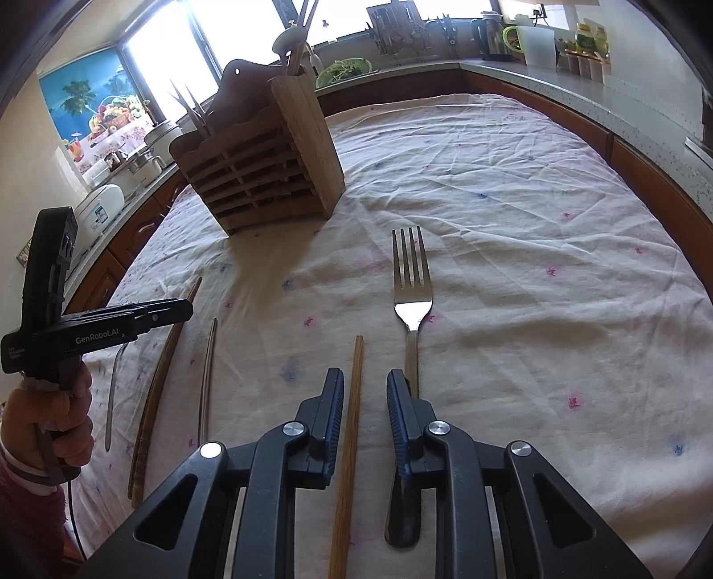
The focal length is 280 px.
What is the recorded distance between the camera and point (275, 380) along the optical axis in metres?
0.151

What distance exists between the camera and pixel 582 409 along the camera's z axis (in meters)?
0.089

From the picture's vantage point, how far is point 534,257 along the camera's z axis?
14.6cm

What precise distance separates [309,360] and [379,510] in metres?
0.090

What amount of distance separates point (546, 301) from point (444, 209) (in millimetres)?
110

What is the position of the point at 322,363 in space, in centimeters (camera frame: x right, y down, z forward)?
(-2.2, 3.2, 14.9)

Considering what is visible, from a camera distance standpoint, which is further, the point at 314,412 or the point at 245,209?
the point at 245,209

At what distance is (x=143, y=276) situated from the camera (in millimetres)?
332

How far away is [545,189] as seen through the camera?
0.181m

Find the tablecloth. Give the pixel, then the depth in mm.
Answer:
[534, 222], 163 mm

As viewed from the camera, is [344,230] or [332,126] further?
[332,126]

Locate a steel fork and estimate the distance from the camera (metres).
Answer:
(411, 285), 0.163 metres

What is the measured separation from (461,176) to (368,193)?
90 millimetres

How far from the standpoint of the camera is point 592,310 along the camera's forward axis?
0.368 ft

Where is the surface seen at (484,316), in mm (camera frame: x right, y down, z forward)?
(65, 5, 136)

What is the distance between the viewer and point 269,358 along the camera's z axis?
162 millimetres

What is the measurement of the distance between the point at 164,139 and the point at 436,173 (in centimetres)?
184.7

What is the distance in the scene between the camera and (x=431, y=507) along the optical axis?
89 millimetres

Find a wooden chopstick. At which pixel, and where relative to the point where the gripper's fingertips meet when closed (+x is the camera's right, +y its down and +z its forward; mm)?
(354,401), offset (-5, 10, 0)

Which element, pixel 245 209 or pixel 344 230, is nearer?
pixel 344 230
